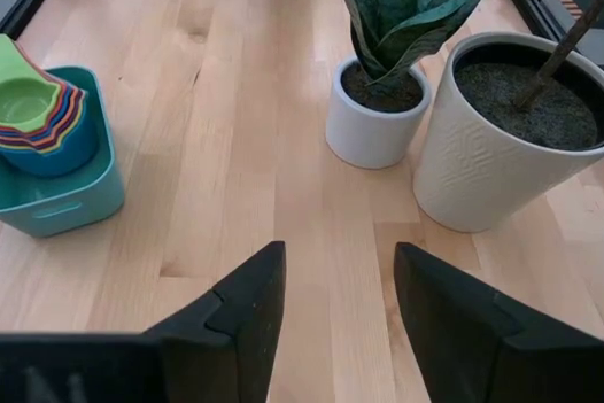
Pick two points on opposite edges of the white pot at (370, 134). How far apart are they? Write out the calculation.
Real size ≈ 8.7 cm
Opposite edges: (330, 108), (419, 121)
Size in pixels = √((419 - 330)² + (121 - 108)²) = 90 px
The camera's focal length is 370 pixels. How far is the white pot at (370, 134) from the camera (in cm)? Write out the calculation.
Distance = focal length · real size / size in pixels = 370 · 8.7 / 90 = 35.8 cm
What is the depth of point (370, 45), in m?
0.31
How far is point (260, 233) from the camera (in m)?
0.34
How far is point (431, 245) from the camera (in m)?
0.35
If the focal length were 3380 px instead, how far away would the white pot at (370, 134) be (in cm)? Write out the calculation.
Distance = focal length · real size / size in pixels = 3380 · 8.7 / 90 = 326.7 cm
